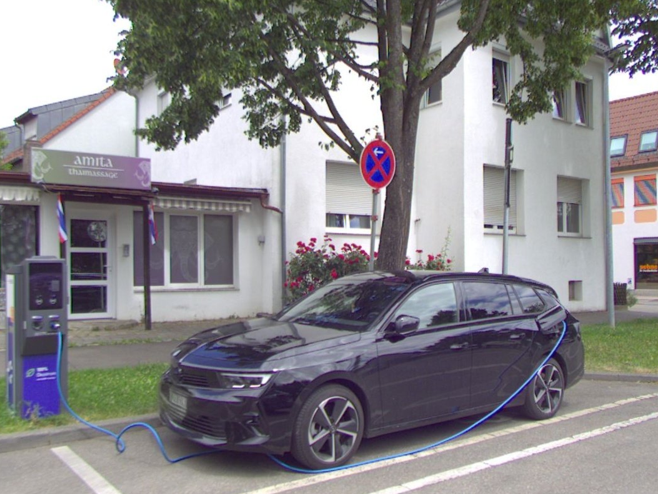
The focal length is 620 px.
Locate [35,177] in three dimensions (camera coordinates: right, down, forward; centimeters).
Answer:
(-530, -120, 1111)

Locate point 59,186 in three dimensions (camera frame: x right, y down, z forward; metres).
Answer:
(-4.55, -0.98, 10.37)

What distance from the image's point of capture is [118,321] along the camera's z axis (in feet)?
38.7

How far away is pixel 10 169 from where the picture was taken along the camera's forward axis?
11109mm

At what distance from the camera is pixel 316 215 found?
14739mm

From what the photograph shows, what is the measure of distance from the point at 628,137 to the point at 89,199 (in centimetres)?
3301

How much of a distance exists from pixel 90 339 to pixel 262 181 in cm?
580

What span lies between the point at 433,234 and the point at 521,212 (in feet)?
8.76

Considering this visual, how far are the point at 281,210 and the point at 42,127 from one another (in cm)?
1823

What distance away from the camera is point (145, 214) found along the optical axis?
38.1 ft

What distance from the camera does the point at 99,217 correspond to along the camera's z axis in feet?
40.6

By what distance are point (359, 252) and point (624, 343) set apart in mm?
5381

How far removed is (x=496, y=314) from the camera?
5913 millimetres

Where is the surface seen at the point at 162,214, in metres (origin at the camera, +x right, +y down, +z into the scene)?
(-3.58, -0.67, 13.24)

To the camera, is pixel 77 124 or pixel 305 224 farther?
pixel 77 124

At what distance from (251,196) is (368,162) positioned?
7072mm

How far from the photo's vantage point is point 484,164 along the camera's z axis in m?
15.9

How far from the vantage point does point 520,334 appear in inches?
236

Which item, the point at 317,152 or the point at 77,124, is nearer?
the point at 317,152

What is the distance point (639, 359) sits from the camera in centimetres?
919

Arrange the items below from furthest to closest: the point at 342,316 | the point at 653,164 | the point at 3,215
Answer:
1. the point at 653,164
2. the point at 3,215
3. the point at 342,316

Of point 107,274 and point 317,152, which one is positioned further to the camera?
point 317,152

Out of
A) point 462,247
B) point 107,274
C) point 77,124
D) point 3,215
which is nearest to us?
point 3,215
